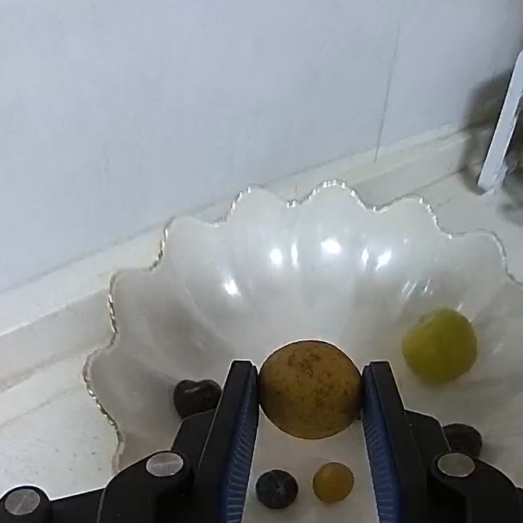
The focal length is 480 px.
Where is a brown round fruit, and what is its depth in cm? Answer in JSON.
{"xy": [307, 382], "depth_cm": 11.2}
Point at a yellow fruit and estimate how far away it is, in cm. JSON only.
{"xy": [442, 347], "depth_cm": 28.4}
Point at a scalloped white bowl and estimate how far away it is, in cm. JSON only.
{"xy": [346, 273], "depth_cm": 35.6}
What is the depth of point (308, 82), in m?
0.333
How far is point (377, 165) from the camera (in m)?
0.435
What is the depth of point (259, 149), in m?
0.341
